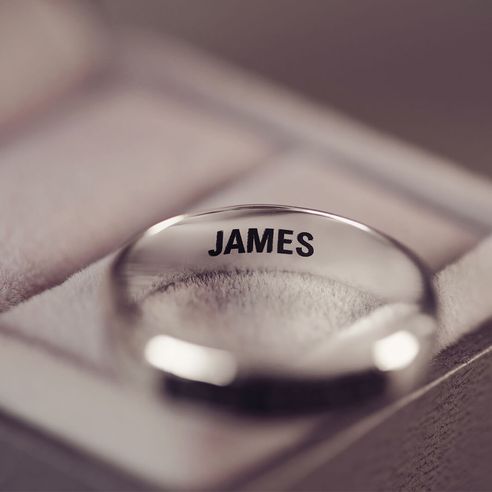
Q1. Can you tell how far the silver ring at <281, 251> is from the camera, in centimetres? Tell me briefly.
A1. The silver ring at <281, 251> lies at roughly 7.3 centimetres from the camera.

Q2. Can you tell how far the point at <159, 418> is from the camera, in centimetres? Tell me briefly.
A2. The point at <159, 418> lies at roughly 6.5 centimetres from the camera.

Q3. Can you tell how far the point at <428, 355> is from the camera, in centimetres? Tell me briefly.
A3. The point at <428, 355> lies at roughly 6.9 centimetres from the camera.

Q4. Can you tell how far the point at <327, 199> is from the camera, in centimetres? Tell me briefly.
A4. The point at <327, 199> lies at roughly 9.2 centimetres from the camera.

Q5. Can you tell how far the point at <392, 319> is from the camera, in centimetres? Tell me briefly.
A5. The point at <392, 319> lies at roughly 6.8 centimetres from the camera.

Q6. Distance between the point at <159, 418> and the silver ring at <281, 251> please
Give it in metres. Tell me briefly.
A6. The point at <159, 418> and the silver ring at <281, 251> are 0.015 metres apart.

